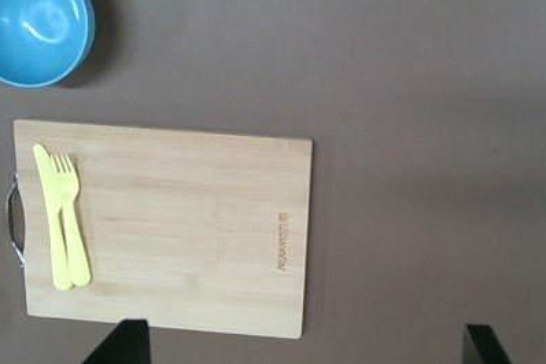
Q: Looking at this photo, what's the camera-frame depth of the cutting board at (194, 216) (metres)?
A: Around 0.599 metres.
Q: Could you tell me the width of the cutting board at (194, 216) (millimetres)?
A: Around 325 millimetres, I'd say.
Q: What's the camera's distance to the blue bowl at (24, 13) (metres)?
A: It's roughly 0.554 metres from the lens.
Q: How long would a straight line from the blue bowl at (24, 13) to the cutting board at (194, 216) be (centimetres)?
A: 27.9 centimetres or so.
